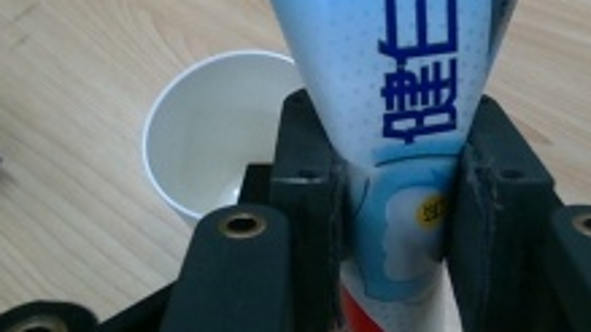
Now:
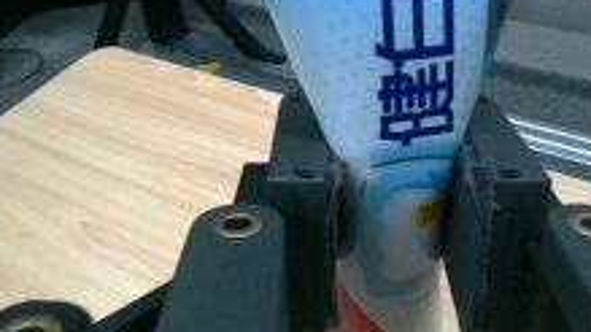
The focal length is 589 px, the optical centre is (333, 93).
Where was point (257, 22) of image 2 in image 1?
out of view
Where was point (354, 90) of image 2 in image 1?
moved
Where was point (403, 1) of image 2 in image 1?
moved
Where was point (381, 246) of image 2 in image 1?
moved
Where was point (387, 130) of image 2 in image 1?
moved
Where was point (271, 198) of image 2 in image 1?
on the gripper
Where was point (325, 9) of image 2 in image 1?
moved
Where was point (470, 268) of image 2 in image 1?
on the gripper
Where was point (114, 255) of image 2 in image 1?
out of view
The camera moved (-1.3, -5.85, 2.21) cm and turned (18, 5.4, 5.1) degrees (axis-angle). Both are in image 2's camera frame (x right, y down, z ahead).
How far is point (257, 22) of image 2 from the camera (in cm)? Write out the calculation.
Same point in image 1: out of view, so can't triangulate
Depth by eye ≈ 183.0 cm
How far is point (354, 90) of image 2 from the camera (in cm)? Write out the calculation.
Same point in image 1: it moved, so can't triangulate
Depth by eye ≈ 7.8 cm
